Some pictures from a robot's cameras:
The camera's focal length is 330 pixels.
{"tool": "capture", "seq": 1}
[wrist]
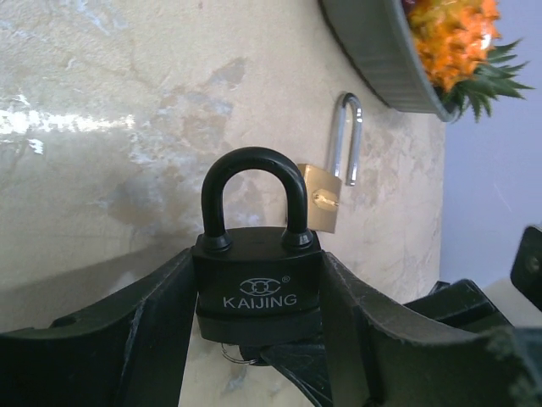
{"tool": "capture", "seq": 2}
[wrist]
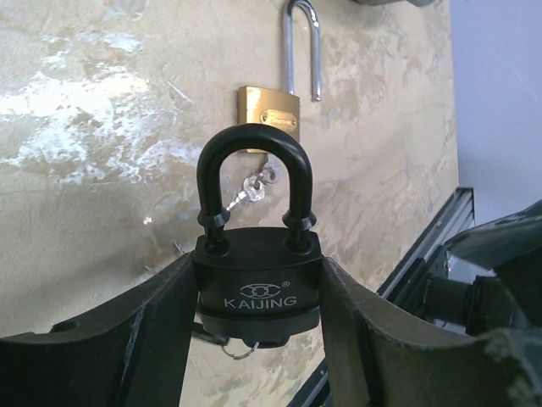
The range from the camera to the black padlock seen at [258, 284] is 12.7 cm.
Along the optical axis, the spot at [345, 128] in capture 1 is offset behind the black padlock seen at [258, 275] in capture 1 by 17.2 cm.
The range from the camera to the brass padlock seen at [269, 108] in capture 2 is 23.5 cm.
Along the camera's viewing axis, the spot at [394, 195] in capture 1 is 41.6 cm out.
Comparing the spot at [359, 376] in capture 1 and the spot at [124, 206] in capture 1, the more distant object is the spot at [124, 206] in capture 1.
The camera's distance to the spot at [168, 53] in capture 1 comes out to 15.6 cm.
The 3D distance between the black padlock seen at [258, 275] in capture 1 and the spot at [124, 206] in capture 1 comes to 6.8 cm.
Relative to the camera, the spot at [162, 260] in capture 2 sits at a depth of 20.0 cm.
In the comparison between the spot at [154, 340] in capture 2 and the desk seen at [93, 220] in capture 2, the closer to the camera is the spot at [154, 340] in capture 2.
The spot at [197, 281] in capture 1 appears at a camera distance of 13.3 cm.
